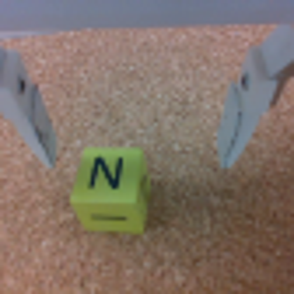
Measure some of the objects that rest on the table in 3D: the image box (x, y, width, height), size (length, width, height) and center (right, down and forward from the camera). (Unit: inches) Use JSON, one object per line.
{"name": "yellow-green letter cube", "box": [70, 147, 80, 87], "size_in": [1.4, 1.4, 1.3], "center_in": [-0.7, 1.0, 8.2]}

